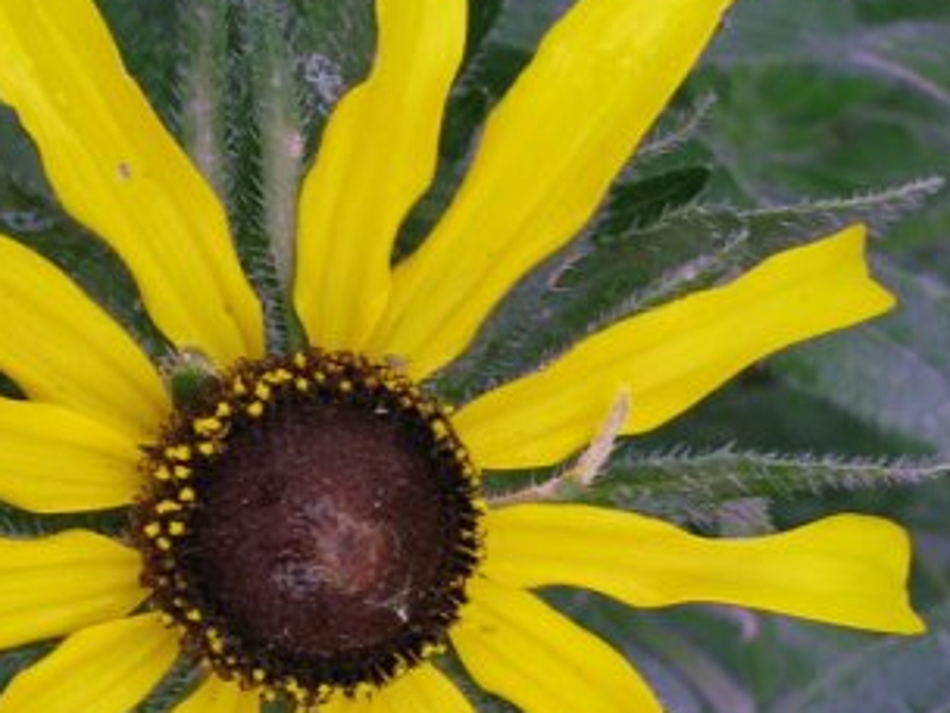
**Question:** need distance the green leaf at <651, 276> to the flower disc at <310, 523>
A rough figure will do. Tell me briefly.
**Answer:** ~22 mm

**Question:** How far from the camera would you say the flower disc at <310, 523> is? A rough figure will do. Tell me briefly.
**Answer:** Close to 167 mm.

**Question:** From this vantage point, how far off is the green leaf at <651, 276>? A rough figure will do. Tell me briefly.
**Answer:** Approximately 174 mm.

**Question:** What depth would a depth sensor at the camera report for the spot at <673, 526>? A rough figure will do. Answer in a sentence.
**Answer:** The camera is 171 mm from the spot at <673, 526>.

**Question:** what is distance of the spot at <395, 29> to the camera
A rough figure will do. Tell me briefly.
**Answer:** 168 mm from the camera.

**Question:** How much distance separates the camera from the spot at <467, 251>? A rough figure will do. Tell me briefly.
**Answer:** Approximately 173 mm.

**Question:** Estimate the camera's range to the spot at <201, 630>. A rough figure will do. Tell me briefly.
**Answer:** 171 mm from the camera.

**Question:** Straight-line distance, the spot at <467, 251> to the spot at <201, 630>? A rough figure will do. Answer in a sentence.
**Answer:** It comes to 23 mm.

